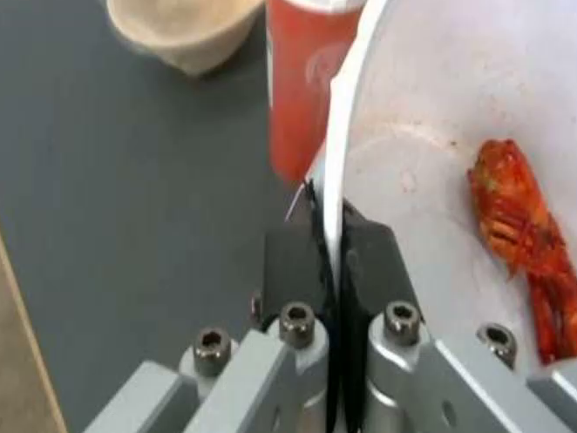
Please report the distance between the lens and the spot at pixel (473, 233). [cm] Depth: 21.4 centimetres.
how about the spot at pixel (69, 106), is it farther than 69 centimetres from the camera no
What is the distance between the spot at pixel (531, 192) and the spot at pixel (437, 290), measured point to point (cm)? Straight line: 6.2 centimetres.
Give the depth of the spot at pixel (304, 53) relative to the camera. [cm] It's roughly 30.7 centimetres from the lens.
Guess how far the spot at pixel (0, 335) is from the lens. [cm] Depth: 103.1 centimetres.
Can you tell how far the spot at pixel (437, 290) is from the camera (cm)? 19.9 centimetres or so.
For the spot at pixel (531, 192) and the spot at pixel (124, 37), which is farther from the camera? the spot at pixel (124, 37)
